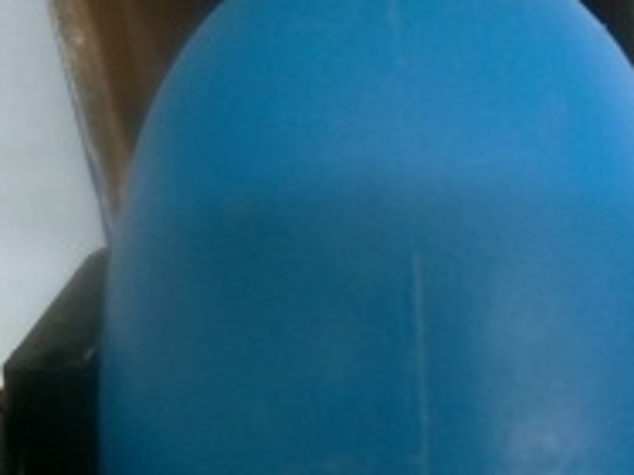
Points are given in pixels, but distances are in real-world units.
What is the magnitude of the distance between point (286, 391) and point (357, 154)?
23 mm

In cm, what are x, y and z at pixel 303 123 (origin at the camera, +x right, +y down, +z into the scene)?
(-0.1, -1.1, 7.1)

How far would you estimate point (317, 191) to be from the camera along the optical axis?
0.224ft

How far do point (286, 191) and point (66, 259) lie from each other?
0.877 ft

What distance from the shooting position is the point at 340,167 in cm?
6.9

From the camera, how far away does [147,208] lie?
75 mm

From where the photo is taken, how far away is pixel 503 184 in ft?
0.225

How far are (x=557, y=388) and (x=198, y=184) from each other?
0.038 m

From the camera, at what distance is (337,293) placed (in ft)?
0.215

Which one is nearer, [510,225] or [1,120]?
[510,225]

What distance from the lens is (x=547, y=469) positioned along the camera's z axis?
0.202 ft

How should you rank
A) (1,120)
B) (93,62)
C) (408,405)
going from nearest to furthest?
(408,405), (93,62), (1,120)

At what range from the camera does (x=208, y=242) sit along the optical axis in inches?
2.74

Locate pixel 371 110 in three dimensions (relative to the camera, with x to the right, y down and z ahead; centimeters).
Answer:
(0.5, -1.2, 7.1)

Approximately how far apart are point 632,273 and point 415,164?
2.3cm

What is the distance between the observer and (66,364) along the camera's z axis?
76 millimetres

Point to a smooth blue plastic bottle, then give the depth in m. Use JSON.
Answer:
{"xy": [405, 300], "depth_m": 0.065}

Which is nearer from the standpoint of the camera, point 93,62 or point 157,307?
point 157,307
